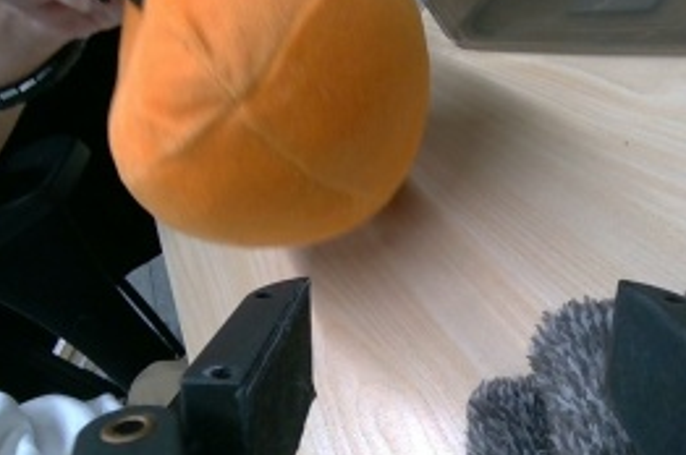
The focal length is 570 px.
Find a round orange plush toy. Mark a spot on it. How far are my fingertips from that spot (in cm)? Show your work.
Where the fingertips would meet: at (450, 310), depth ≈ 11.2 cm
Round orange plush toy: at (268, 113), depth ≈ 16.5 cm
Forward = object depth - fingertip depth = 16.5 - 11.2 = 5.3 cm
Right of the fingertips ≈ -4.9 cm
Down from the fingertips ≈ -5.4 cm
Total distance = sqrt(forward^2 + right^2 + down^2) = sqrt(5.3^2 + (-4.9)^2 + (-5.4)^2) = 9.0 cm
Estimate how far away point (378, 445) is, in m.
0.193
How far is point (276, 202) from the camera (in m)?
0.185
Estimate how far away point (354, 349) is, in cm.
22.5
